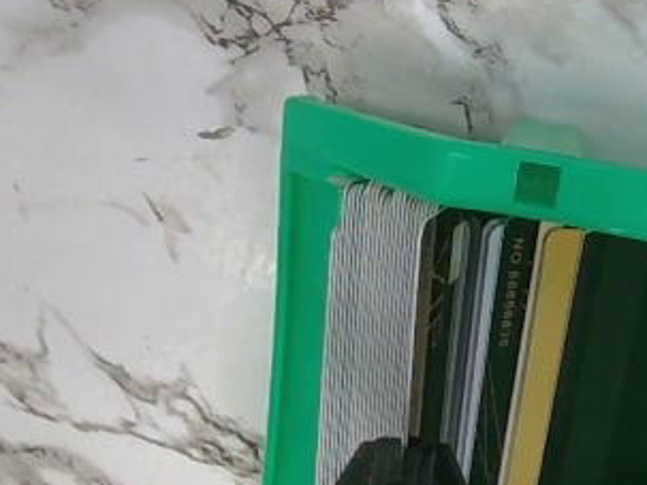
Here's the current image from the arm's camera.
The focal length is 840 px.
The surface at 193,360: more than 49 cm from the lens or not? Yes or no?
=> No
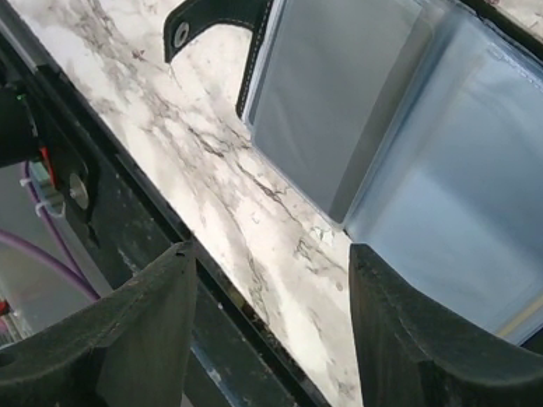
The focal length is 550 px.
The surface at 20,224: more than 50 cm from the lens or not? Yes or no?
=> Yes
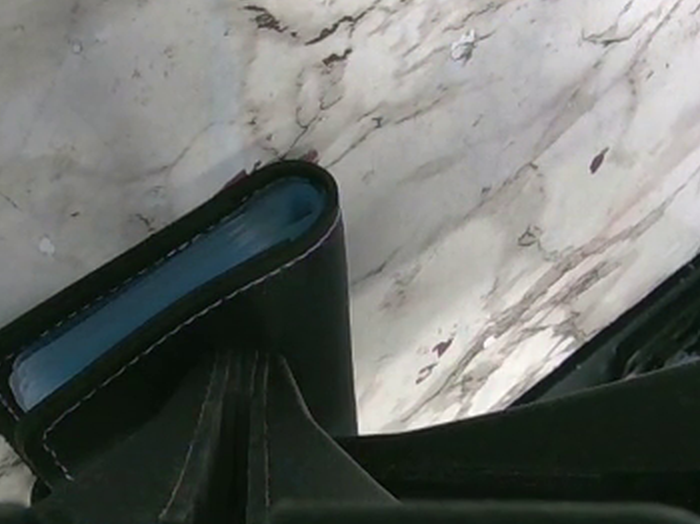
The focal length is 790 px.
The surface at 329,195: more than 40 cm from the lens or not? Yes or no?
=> No
